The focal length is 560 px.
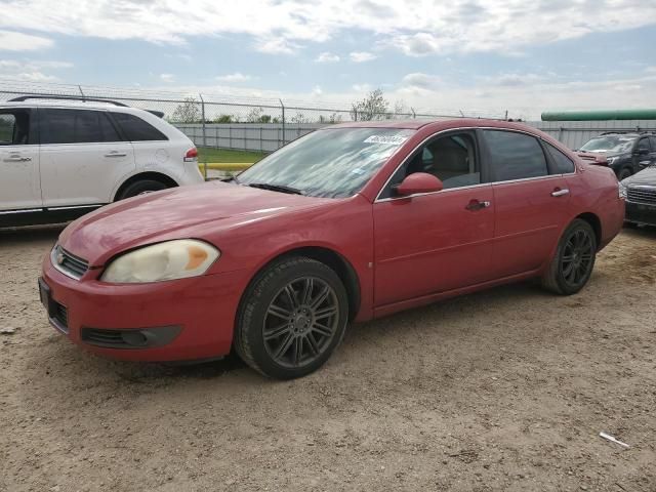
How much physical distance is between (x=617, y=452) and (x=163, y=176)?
598 cm

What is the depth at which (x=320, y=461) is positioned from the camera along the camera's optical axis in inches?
99.4

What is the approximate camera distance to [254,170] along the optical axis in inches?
177

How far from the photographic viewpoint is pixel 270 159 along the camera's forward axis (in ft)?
15.1

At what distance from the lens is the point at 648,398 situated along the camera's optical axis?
10.4 ft

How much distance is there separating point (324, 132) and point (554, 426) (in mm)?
2777

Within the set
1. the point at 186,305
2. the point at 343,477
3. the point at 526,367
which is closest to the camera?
the point at 343,477

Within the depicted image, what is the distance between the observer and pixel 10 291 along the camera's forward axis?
485 cm

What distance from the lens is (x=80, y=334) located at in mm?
2939

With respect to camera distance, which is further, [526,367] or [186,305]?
[526,367]

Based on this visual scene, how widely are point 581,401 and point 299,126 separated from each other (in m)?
21.8

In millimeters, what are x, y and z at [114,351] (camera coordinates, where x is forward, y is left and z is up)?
(2900, 1100, -541)

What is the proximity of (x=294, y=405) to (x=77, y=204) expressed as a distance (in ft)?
15.8

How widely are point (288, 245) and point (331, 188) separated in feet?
2.27

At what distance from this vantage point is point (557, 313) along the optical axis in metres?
4.56

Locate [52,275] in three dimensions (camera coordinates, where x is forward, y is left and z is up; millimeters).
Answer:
(3207, 1566, -166)

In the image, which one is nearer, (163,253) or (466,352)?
(163,253)

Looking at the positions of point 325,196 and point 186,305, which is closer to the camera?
point 186,305

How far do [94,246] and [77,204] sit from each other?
4.03 meters

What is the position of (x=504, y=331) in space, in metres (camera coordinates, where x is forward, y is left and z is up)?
(4.14, -1.30, -0.63)

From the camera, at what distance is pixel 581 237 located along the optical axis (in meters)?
4.98

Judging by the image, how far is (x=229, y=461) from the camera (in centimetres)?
251

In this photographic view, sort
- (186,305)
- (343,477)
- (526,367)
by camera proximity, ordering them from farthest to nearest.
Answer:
(526,367)
(186,305)
(343,477)
